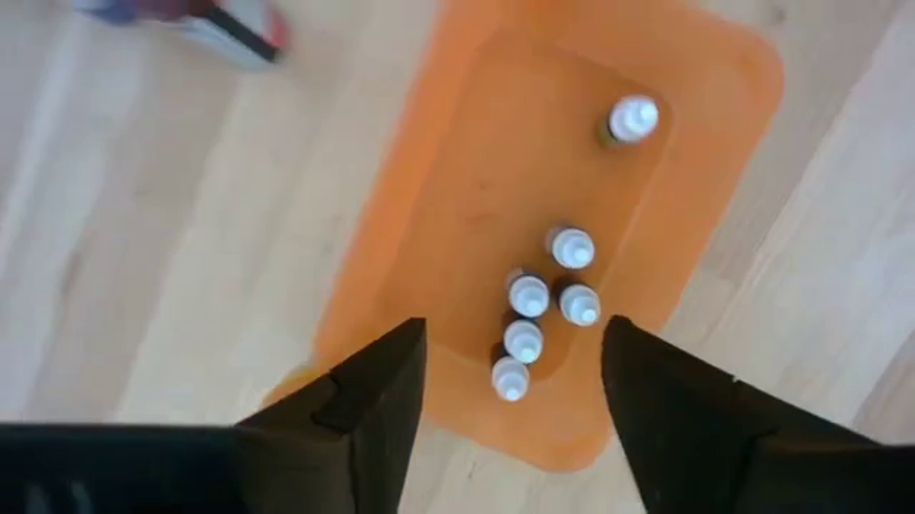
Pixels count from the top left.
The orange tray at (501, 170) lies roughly 5.7 inches from the fingertips.
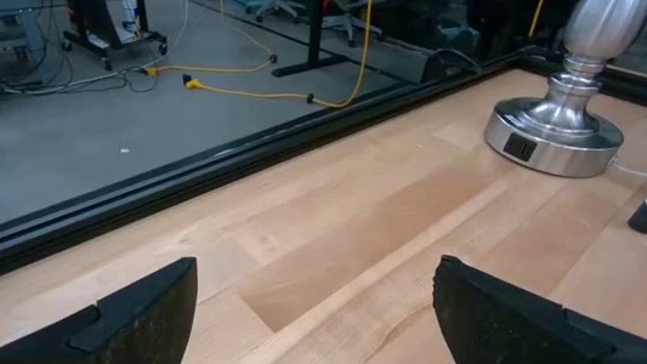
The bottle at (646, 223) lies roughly 14.7 inches from the fingertips.
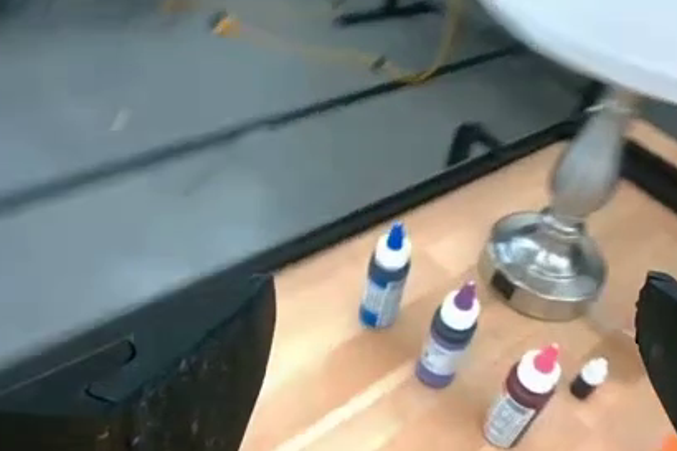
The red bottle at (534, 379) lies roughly 11.4 inches from the fingertips.
